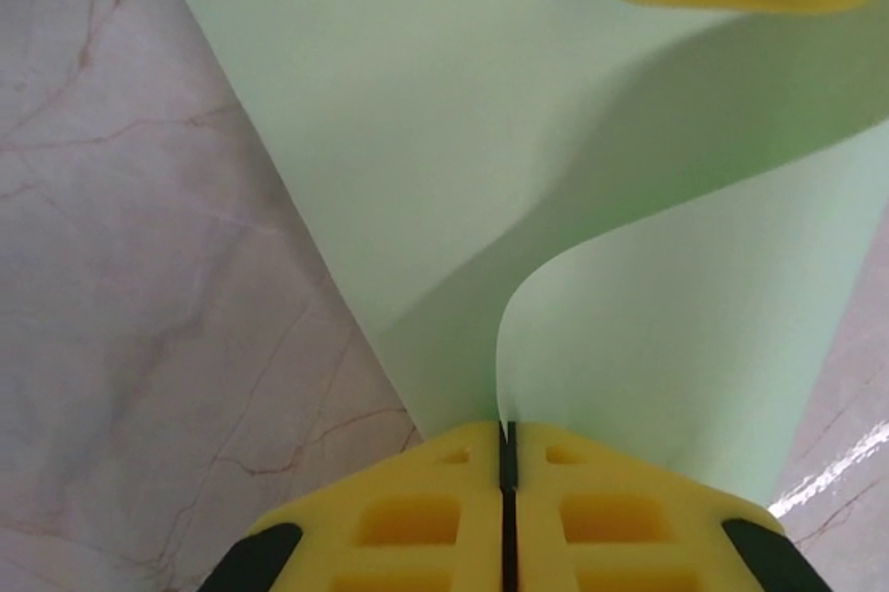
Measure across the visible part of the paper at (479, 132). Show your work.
Physical size ≈ 11.2 cm
Opposite edges: (199, 22), (853, 279)
Size in the image = √((853 − 199)² + (279 − 22)²) = 703 px
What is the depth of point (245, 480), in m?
0.086
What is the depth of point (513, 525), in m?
0.069
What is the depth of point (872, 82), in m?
0.108
